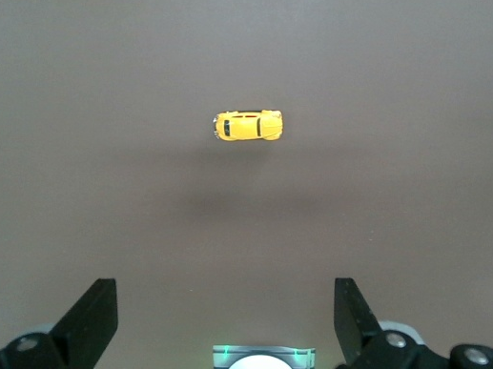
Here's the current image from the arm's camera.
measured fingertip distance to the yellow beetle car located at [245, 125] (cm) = 41.9
